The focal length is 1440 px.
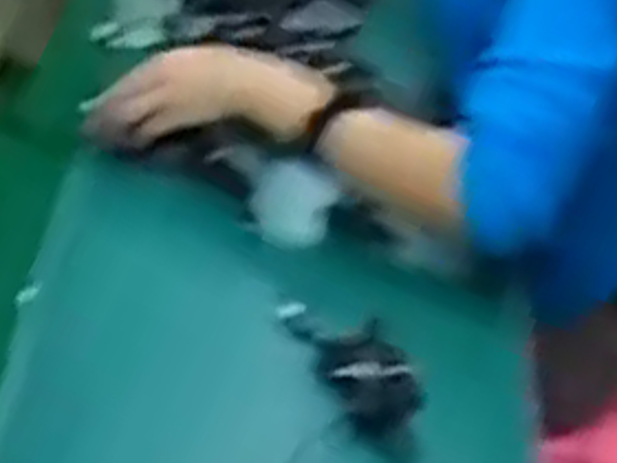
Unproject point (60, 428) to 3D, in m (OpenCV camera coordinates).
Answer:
(-0.151, 0.121, 0.867)

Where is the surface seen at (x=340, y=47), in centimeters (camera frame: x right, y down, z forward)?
(2.7, -15.8, 125.3)

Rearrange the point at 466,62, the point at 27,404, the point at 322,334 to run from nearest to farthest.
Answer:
the point at 27,404 < the point at 322,334 < the point at 466,62

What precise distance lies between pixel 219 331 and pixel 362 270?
136 mm

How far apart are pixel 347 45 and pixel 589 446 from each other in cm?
41.6

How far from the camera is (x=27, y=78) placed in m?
1.273

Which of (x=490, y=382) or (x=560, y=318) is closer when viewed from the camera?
(x=490, y=382)

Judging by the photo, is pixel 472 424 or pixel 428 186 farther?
pixel 428 186

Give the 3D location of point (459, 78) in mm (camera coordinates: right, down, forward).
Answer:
(123, -126, 1205)

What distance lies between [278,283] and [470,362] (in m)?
0.151

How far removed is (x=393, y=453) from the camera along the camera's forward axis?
0.886 metres

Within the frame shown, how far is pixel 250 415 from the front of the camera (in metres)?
0.905

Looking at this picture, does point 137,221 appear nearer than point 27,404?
No

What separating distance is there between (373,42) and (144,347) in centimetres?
40.0

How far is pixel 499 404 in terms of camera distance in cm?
90.6

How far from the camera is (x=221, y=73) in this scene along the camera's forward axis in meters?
1.084

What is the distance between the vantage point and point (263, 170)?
3.786 ft

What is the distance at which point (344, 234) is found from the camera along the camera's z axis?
3.629ft

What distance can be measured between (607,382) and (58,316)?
1.882 feet

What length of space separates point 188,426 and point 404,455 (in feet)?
0.438

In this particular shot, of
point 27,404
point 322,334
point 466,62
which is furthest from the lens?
point 466,62

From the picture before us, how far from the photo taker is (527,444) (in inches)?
34.86

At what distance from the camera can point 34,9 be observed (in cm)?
121.0
